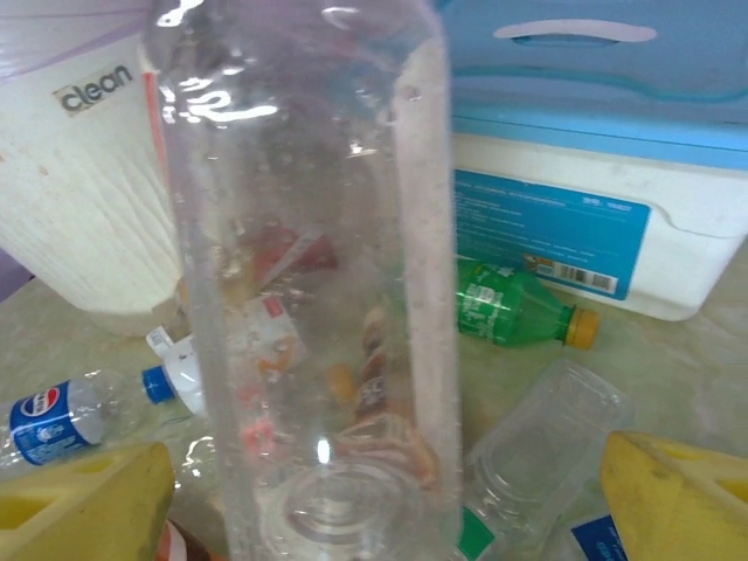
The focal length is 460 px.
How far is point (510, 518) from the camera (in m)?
0.25
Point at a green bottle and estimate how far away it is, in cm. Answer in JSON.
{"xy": [505, 306], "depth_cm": 33.2}
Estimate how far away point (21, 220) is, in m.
0.34
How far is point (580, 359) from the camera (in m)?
0.35
